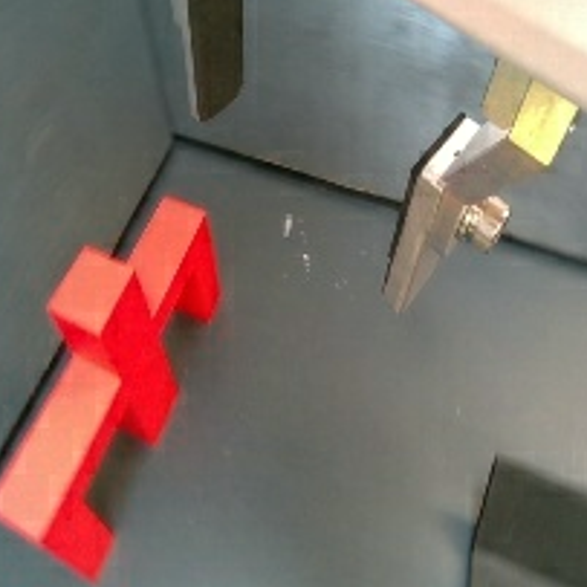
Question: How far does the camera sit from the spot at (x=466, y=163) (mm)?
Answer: 108 mm

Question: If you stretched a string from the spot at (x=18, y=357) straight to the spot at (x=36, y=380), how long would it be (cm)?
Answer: 1.6 cm

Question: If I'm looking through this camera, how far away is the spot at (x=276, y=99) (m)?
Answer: 0.373 m

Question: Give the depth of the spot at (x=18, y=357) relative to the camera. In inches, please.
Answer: 11.2 in

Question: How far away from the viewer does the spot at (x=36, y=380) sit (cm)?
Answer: 28.9 cm

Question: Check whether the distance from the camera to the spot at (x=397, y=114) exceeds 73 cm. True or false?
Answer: False

